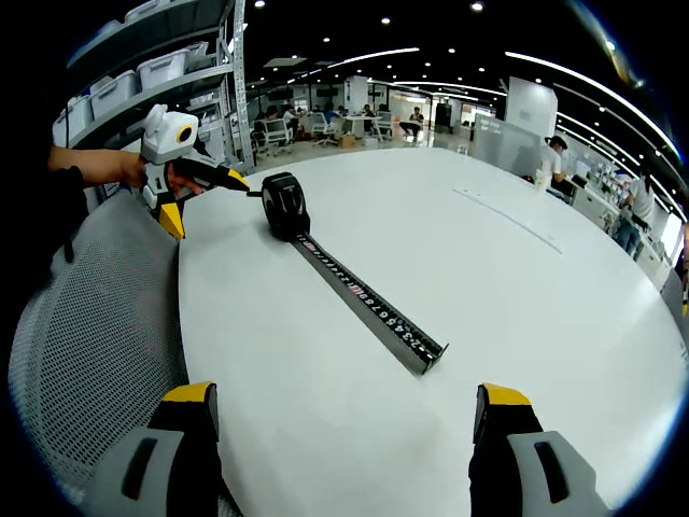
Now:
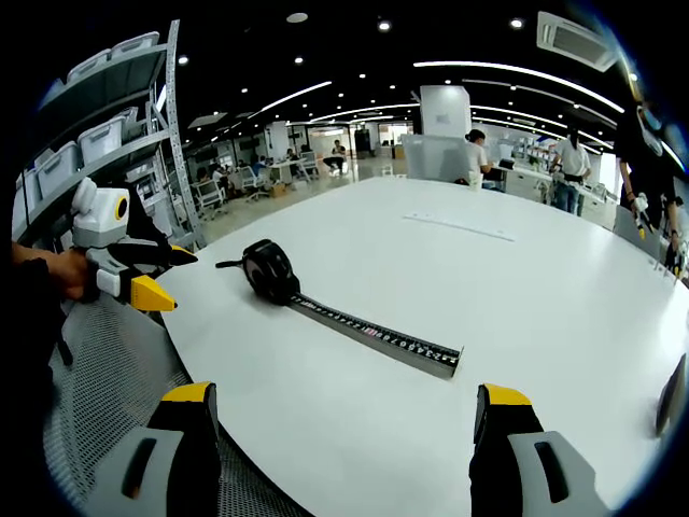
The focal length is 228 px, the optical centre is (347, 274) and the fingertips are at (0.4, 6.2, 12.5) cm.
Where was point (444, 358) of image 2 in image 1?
[422, 348]
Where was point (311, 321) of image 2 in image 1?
[306, 263]
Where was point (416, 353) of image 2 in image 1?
[392, 331]
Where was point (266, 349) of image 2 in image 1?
[252, 278]
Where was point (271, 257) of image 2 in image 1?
[284, 189]
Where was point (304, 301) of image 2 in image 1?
[307, 241]
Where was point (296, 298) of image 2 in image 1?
[301, 237]
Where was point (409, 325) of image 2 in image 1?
[405, 302]
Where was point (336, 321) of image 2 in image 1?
[328, 269]
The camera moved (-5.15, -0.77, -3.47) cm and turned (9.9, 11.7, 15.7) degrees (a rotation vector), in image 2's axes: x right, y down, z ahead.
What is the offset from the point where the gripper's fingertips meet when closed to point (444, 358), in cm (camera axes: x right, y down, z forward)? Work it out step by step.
In image 1: (422, 348)
Lens distortion: too large to triangulate
Depth ≈ 19.8 cm
Right of the camera ≈ 9.4 cm
Down from the camera ≈ 8.1 cm
Offset = (right, down, depth) - fingertips = (9.4, 8.1, 19.8) - (0.4, 6.2, 12.5) = (9.0, 1.9, 7.3) cm
Is that point where the fingertips would close? no
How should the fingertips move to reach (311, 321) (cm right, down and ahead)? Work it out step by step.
In image 1: (306, 263)
Lens distortion: small
Without the rotation = (306, 263) rotated by (-9.9, -11.7, -15.7) degrees = (259, 322)
Disparity in x = 259 - 311 = -52 px
Pixels from centre = 259 - 347 = -88 px
Depth = (focal length × move right - pixels from centre × move ahead) / disparity = (228 × (-5.15) - (-88) × (-3.47)) / (-52) = (-1174.2 - 305.36) / (-52) = -1479.56 / (-52) = 28.5 cm
Right of the camera = (x - centre x) × depth / focal length = (311 - 347) × 28.5 / 228 = -4.5 cm
Down from the camera = (y - centre y) × depth / focal length = (321 - 274) × 28.5 / 228 = 5.9 cm
Offset = (right, down, depth) - fingertips = (-4.5, 5.9, 28.5) - (0.4, 6.2, 12.5) = (-4.9, -0.3, 16.0) cm
Is that point where the fingertips would close? no
